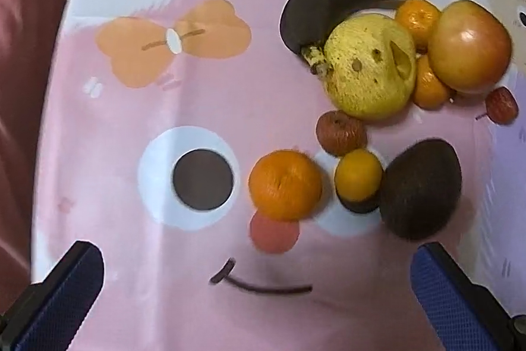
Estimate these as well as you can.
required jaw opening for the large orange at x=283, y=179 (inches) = 2
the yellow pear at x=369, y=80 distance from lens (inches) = 8
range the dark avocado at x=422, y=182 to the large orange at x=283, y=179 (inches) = 3
